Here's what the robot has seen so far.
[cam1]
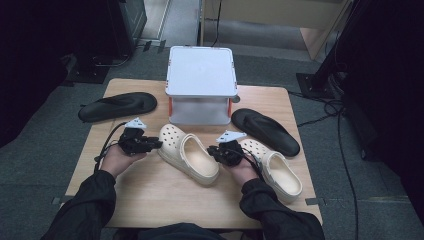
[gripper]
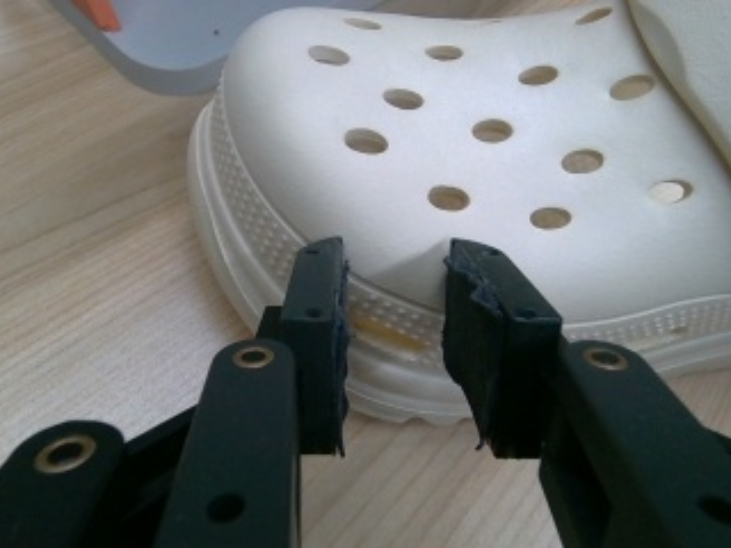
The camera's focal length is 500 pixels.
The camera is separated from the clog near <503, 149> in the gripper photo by 0.11 m.
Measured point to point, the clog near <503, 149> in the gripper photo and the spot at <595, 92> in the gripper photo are 0.03 m apart.
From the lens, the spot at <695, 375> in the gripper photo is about 0.18 m away.
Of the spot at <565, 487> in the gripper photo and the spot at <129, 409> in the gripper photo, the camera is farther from the spot at <129, 409> in the gripper photo.
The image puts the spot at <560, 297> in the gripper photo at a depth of 0.10 m.
